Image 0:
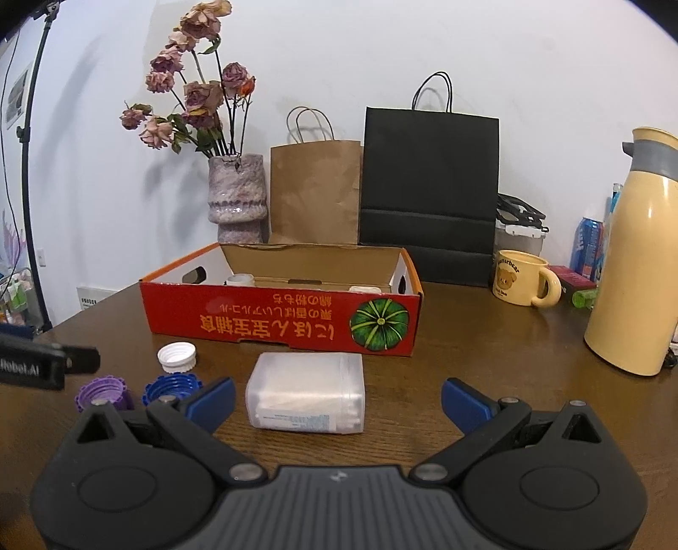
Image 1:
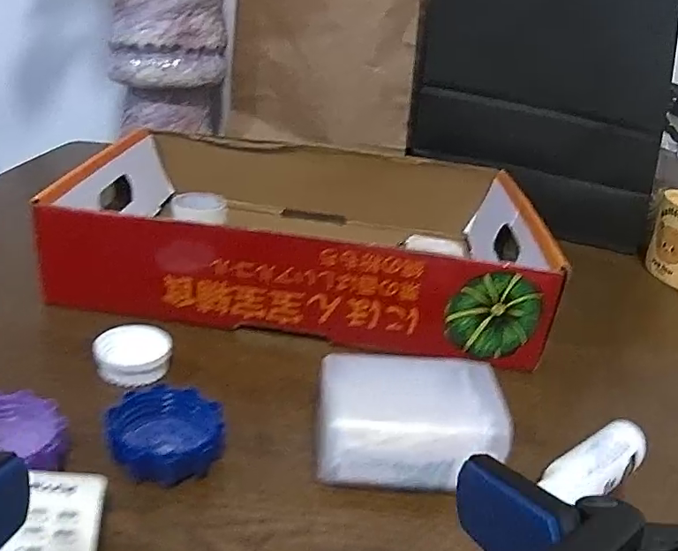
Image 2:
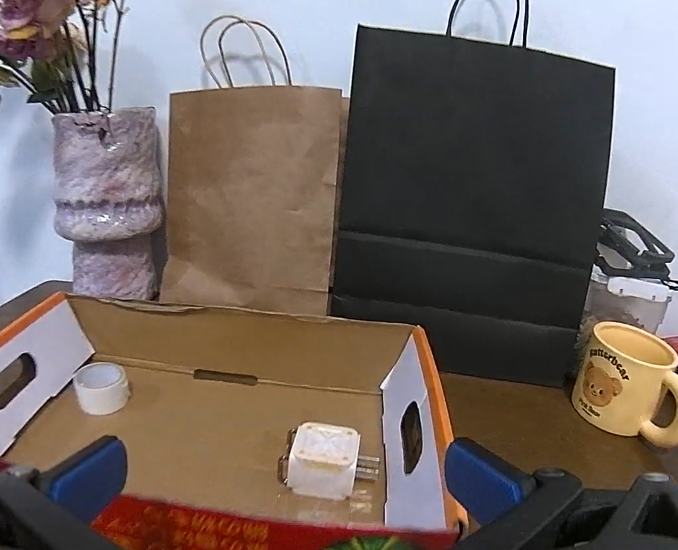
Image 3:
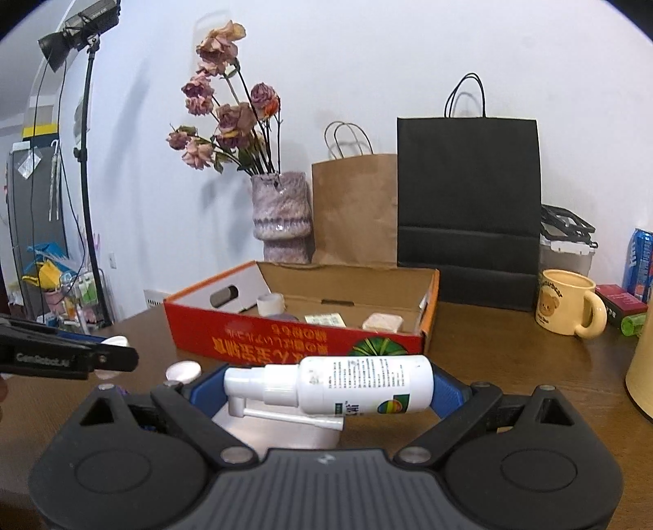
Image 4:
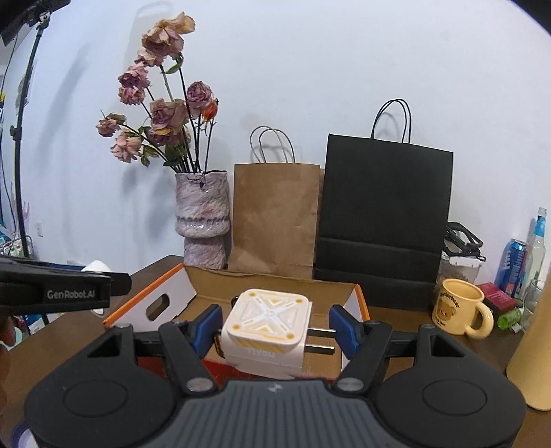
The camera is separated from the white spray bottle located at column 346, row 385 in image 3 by 4.5 inches.
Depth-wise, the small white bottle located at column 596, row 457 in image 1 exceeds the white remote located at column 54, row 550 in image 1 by 3.2 inches.
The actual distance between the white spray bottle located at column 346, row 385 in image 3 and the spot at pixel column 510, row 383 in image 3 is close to 9.7 inches.
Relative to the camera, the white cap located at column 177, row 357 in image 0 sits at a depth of 10.9 inches.
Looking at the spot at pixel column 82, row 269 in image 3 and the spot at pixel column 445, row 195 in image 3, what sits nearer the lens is the spot at pixel column 445, row 195 in image 3.
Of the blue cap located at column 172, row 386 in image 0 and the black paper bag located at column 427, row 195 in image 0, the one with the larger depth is the black paper bag.
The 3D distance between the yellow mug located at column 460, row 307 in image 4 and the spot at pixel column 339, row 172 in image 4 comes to 13.0 inches.
